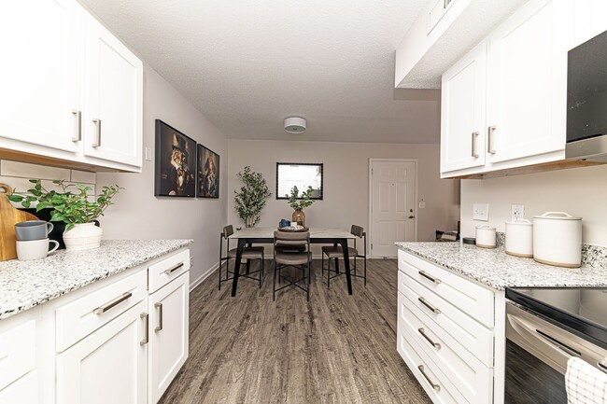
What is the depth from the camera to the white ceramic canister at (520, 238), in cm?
132.6
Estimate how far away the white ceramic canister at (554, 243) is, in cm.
111.8
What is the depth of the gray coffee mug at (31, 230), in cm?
105.1
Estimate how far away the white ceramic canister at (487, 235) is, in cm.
158.6
